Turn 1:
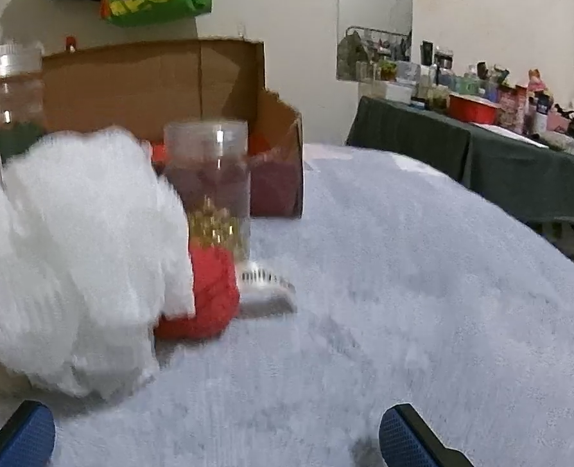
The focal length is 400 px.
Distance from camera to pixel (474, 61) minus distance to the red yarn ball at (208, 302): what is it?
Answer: 49.3 in
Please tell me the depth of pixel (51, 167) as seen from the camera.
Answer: 3.9 in
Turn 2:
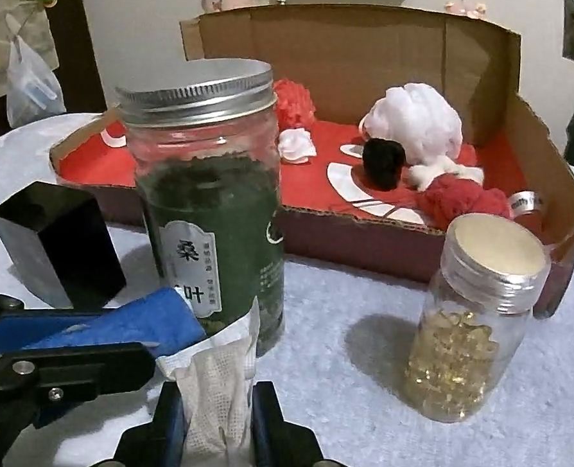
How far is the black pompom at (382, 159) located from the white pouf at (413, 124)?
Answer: 2.3 in
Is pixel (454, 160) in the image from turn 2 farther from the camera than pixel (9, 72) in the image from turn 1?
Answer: yep
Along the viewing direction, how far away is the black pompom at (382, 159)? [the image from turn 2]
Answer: 11.8 in
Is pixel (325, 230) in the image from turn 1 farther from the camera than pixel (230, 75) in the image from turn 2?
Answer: yep
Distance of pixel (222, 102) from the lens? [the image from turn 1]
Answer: 18.9 in
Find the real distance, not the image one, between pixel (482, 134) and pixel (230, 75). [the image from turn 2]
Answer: 14.2 in
